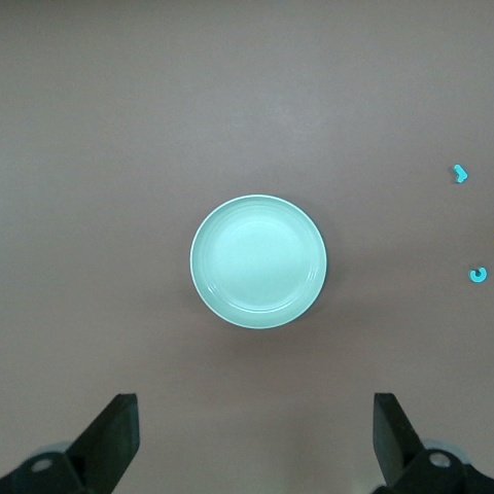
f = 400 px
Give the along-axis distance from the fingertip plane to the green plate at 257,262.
43.6 cm
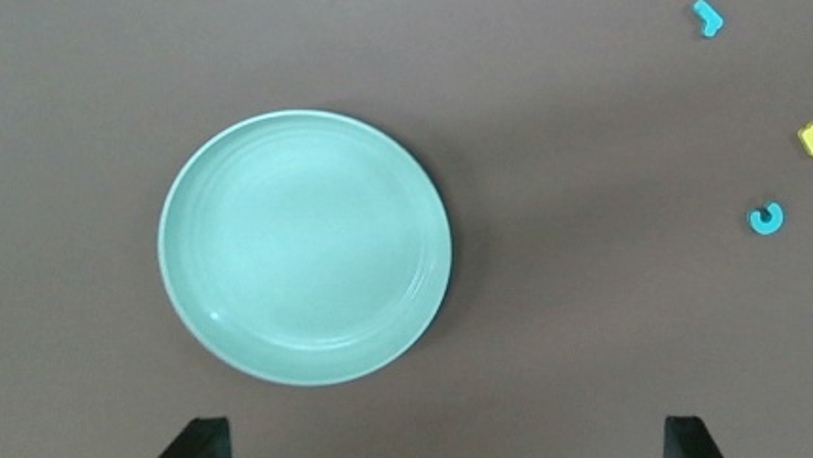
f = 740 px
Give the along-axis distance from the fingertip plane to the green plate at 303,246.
35.4 cm
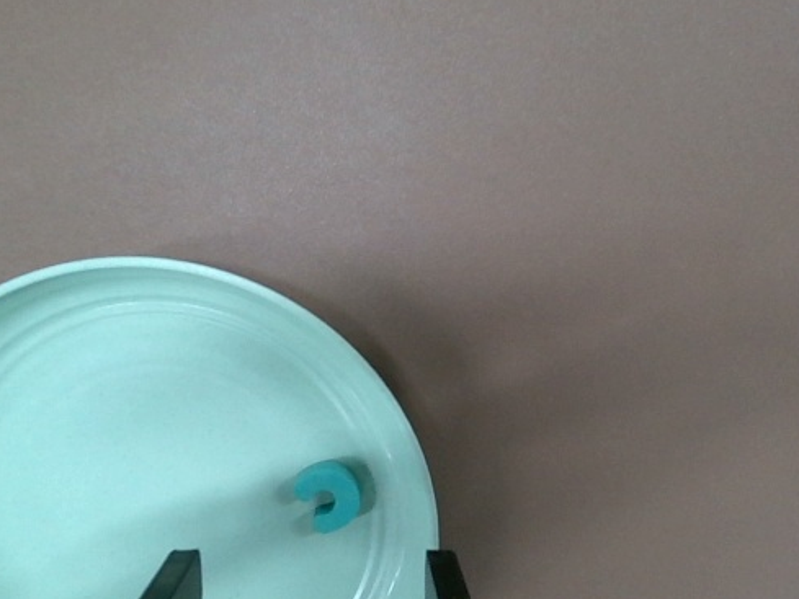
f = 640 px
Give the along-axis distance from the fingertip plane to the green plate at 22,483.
6.6 cm
